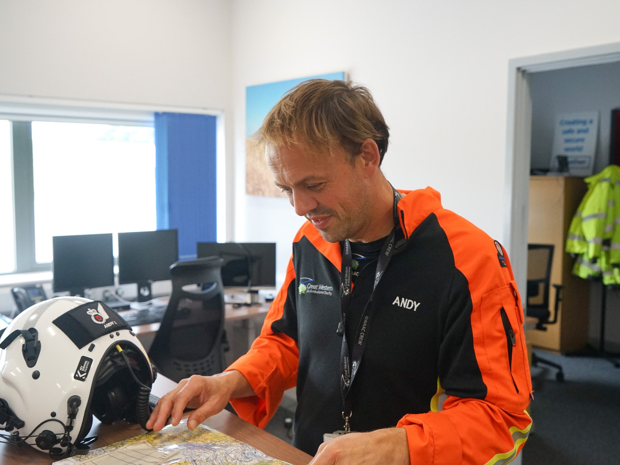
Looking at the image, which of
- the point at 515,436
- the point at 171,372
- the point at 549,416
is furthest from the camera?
the point at 549,416

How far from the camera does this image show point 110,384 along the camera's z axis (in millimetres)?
1310

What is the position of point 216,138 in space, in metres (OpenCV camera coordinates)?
(-0.83, -0.84, 4.89)

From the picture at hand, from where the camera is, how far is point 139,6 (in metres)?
4.22

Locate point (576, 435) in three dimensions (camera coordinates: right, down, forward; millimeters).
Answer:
(1680, 1281, 3493)

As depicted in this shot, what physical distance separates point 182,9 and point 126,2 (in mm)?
474

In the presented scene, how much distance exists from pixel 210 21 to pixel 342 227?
397 cm

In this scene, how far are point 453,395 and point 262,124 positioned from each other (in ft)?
2.28

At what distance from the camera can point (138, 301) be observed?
151 inches

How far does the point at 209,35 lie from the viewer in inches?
183

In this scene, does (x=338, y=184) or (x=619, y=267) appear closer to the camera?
(x=338, y=184)

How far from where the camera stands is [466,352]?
106 centimetres

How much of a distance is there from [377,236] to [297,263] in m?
0.28

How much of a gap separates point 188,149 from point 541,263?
3.11 m

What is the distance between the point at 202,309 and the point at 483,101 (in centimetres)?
199

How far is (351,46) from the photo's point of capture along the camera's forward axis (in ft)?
12.4

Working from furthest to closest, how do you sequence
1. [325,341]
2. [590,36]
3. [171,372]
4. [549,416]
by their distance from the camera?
[549,416], [171,372], [590,36], [325,341]

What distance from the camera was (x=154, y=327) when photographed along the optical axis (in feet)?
10.8

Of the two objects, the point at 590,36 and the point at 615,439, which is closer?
the point at 590,36

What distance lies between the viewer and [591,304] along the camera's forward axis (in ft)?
18.0

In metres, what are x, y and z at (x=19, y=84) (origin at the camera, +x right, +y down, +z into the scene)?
(-1.98, -1.01, 3.71)

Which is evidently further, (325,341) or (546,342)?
(546,342)

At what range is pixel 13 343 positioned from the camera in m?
1.18
